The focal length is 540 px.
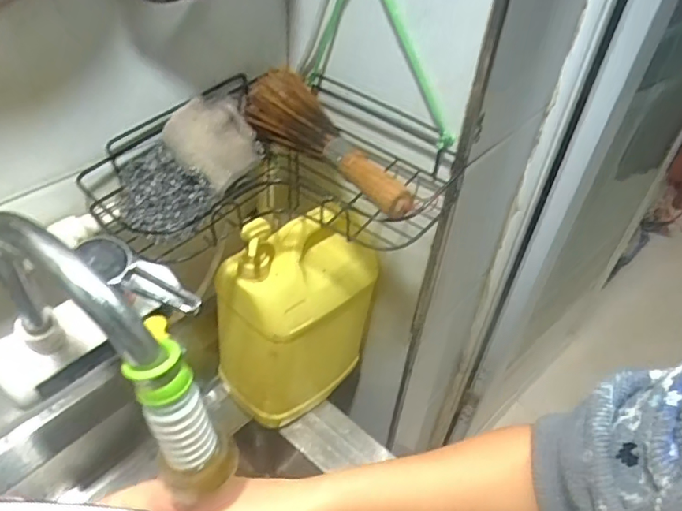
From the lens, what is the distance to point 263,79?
22.87 inches

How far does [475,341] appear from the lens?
102.5 cm

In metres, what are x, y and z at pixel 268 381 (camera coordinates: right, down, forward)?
(-0.088, 0.154, 0.654)

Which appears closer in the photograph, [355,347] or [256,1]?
[256,1]

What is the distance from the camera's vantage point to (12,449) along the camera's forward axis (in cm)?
60.2

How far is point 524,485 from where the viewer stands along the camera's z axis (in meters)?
0.39

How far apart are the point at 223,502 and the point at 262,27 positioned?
0.47 m

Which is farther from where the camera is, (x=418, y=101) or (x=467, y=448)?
(x=418, y=101)

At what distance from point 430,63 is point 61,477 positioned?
0.75m

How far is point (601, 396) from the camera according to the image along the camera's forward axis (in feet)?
1.13

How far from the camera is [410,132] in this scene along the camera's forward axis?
0.55 meters

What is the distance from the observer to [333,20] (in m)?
0.57

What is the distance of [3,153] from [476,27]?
0.54 metres

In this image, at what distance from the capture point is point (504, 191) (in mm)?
768

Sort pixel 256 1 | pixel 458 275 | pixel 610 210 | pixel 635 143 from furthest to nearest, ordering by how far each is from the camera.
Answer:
pixel 610 210, pixel 635 143, pixel 458 275, pixel 256 1

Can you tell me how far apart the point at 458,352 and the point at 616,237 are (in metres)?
0.90

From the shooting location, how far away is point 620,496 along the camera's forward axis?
0.32 meters

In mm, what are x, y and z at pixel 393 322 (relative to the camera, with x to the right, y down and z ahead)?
(74, 96, 753)

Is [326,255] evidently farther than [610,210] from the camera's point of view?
No

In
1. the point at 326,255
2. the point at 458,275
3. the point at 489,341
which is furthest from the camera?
the point at 489,341

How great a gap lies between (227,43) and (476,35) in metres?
0.33

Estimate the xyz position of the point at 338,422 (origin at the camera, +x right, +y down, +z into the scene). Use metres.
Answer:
(-0.003, 0.231, 0.733)

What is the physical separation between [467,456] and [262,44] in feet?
1.50
